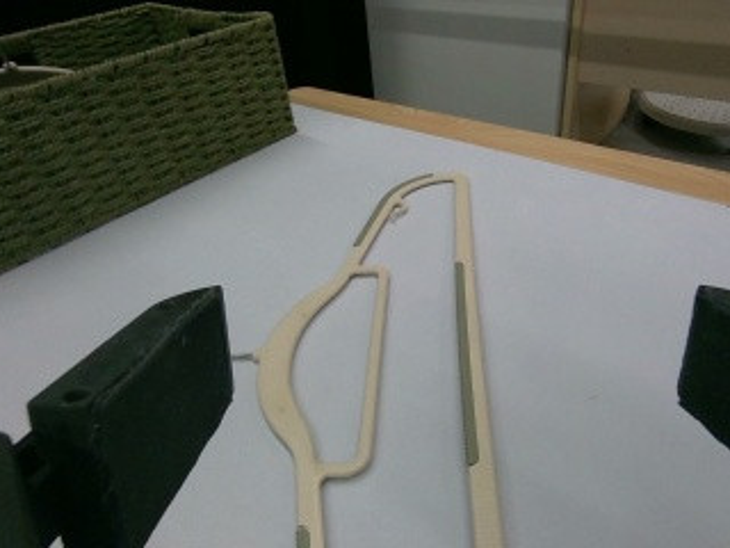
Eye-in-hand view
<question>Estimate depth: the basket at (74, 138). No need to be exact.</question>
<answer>In this image, the depth of the basket at (74, 138) is roughly 42 cm.</answer>
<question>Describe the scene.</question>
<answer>A beige clothes hanger with grey strips lies on a white surface with a wooden edge, between two dark gripper fingers. A green woven basket sits at the upper left. Behind the table are a pale panel, some wooden furniture and a dark area.</answer>
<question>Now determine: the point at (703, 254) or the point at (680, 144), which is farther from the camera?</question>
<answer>Of the two, the point at (703, 254) and the point at (680, 144), the farther is the point at (680, 144).</answer>
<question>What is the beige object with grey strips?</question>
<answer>It is a clothes hanger.</answer>
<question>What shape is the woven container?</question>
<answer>Rectangular, like an open box</answer>
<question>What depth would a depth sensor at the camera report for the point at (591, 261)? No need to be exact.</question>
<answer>Seen from the camera, the point at (591, 261) lies at a depth of 32 cm.</answer>
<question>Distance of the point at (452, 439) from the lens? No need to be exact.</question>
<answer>The distance between the lens and the point at (452, 439) is 23 cm.</answer>
